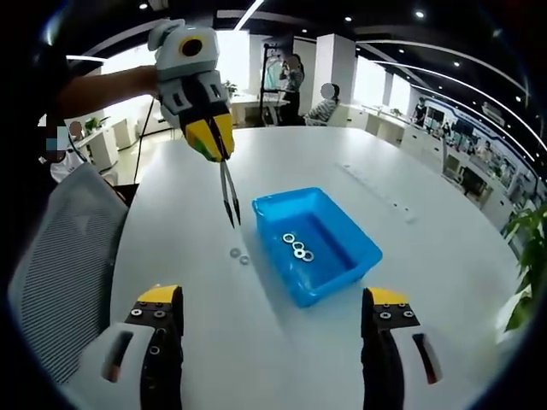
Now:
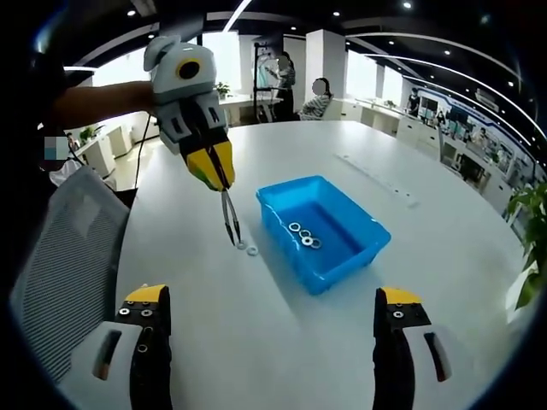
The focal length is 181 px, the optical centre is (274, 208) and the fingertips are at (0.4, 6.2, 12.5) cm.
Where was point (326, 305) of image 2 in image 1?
[314, 318]
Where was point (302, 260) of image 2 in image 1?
[293, 272]
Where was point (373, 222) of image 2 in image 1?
[365, 238]
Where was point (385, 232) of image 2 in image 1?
[376, 250]
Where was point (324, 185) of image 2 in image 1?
[321, 197]
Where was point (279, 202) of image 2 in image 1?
[275, 212]
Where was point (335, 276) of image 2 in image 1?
[325, 291]
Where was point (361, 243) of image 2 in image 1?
[354, 259]
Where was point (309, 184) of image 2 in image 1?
[307, 196]
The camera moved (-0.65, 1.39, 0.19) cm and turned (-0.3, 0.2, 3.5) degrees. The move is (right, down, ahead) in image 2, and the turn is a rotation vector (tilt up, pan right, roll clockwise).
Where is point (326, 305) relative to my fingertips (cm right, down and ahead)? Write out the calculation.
Same point in image 1: (314, 318)
Lens distortion: too large to triangulate
Depth: about 18.1 cm
Right of the camera: about 6.0 cm
Down from the camera: about 11.1 cm
From the fingertips = (right, down, depth) - fingertips = (6.0, 11.1, 18.1) - (0.4, 6.2, 12.5) = (5.6, 4.9, 5.6) cm
Between the fingers? no
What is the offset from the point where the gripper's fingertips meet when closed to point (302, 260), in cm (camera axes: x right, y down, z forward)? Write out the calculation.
Same point in image 1: (293, 272)
Lens distortion: too large to triangulate
Depth: about 18.1 cm
Right of the camera = (x - centre x) * depth / focal length = (302 - 274) * 18.1 / 181 = 2.8 cm
Down from the camera = (y - centre y) * depth / focal length = (260 - 208) * 18.1 / 181 = 5.2 cm
From the fingertips = (right, down, depth) - fingertips = (2.8, 5.2, 18.1) - (0.4, 6.2, 12.5) = (2.4, -1.0, 5.6) cm
Between the fingers? no
